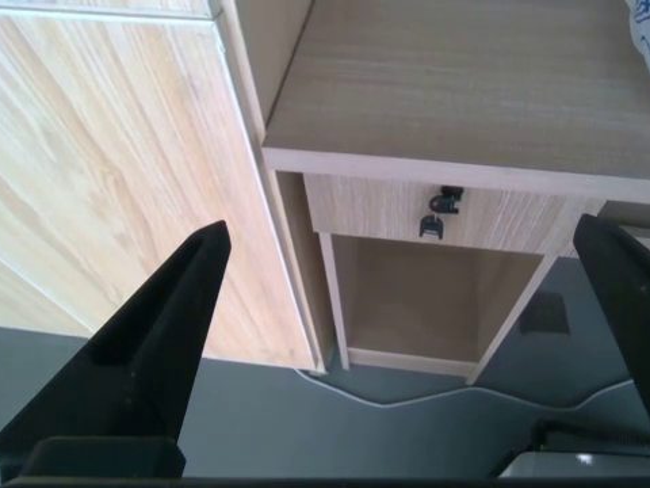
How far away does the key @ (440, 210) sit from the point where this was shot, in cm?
I'd say 42.7 centimetres.

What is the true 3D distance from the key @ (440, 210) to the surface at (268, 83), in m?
Approximately 0.201 metres.

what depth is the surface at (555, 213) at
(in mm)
The depth is 432 millimetres.

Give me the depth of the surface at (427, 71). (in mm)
About 452 millimetres.

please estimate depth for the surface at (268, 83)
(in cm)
Roughly 41.7 centimetres.

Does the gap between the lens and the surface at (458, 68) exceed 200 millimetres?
Yes

